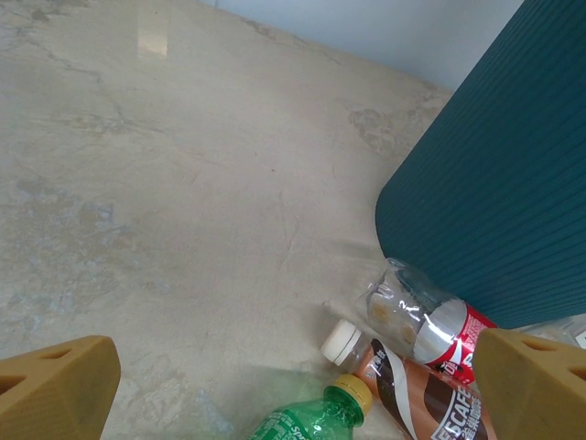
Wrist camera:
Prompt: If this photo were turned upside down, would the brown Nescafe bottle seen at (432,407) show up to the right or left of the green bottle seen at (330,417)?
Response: left

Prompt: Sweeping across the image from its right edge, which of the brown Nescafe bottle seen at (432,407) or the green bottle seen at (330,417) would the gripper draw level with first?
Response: the brown Nescafe bottle

